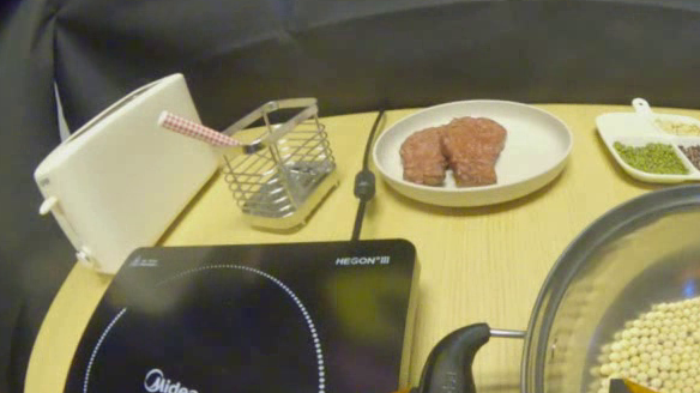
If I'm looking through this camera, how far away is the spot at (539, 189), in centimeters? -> Approx. 33 centimeters.
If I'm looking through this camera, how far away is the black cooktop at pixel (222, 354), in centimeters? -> Approx. 20 centimeters.
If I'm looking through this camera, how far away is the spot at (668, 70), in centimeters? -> Approx. 37 centimeters.
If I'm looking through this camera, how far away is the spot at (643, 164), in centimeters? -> Approx. 30 centimeters.
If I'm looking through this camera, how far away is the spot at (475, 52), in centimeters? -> Approx. 47 centimeters.
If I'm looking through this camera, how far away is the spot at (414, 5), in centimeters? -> Approx. 46 centimeters.
